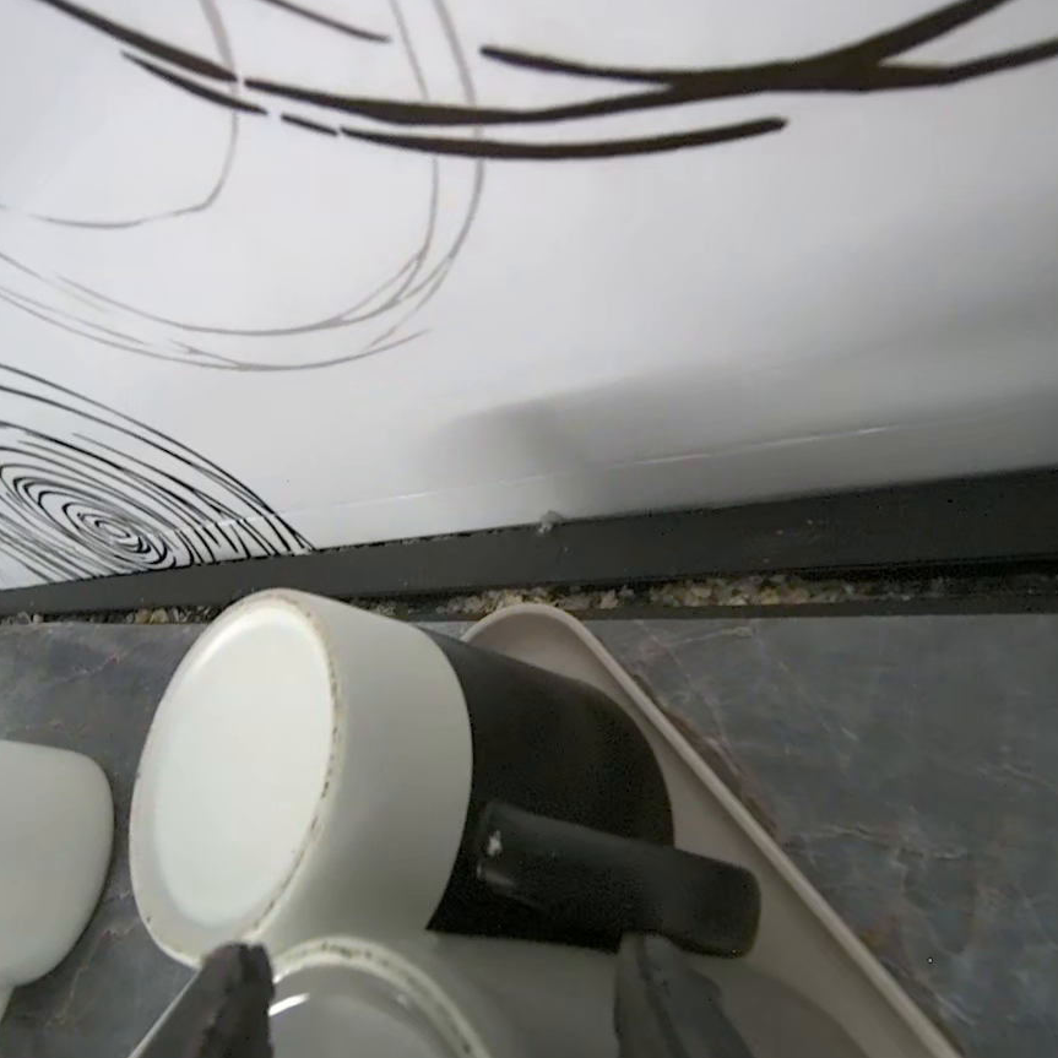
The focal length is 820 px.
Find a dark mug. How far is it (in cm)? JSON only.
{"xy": [389, 780], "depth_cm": 14.8}
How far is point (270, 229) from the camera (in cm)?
20.4
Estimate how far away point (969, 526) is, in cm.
20.1
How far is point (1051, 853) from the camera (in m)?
0.15
